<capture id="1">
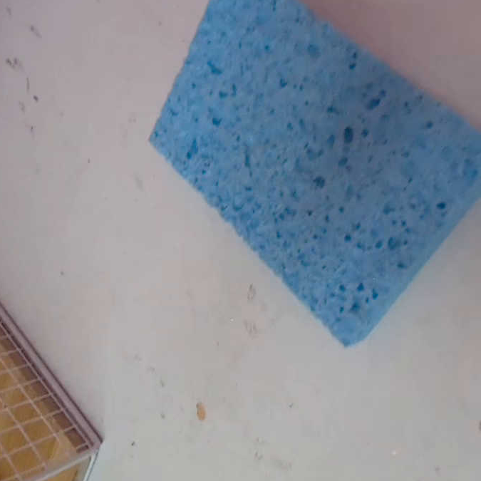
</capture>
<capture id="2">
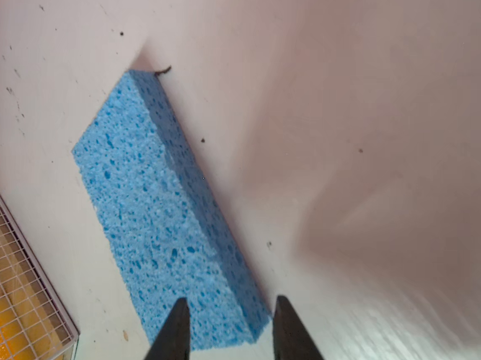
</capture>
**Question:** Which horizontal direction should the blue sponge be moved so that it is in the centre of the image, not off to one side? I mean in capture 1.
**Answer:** left

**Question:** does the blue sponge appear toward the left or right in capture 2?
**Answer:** left

